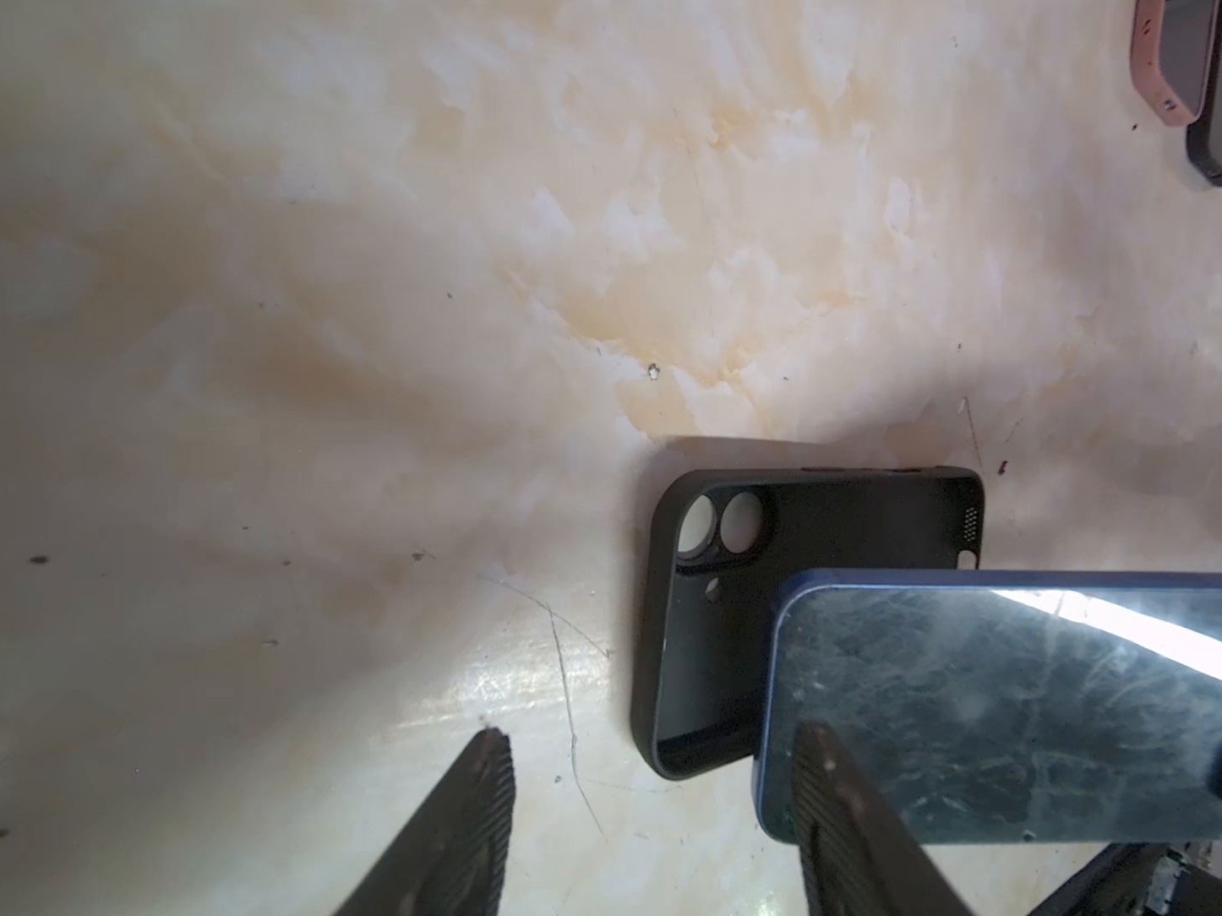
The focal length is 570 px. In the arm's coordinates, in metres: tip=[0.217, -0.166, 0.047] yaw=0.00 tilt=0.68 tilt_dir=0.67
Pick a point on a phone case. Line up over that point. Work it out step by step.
Phone case: pixel (705, 591)
Going straight down, the gripper lands at: (543, 671)
Gap right in the image ≈ 0.045 m
Gap up in the image ≈ 0.011 m
Image right, in the arm's axes = (cos(yaw), sin(yaw)) = (cos(0.00), sin(0.00)) = (1.000, 0.000)
Image up, in the arm's axes = (-sin(yaw), cos(yaw)) = (0.000, 1.000)
Move = gap right × image right + gap up × image up = 0.045 × (1.000, 0.000) + 0.011 × (0.000, 1.000) = (0.045, 0.011) m
Target = tip + move = (0.217, -0.166) + (0.045, 0.011) = (0.262, -0.155) m
Length of the move = √(0.045² + 0.011²) = 0.046 m
Lined up already (within 0.02 m)? 0.046 ≥ 0.02, so no
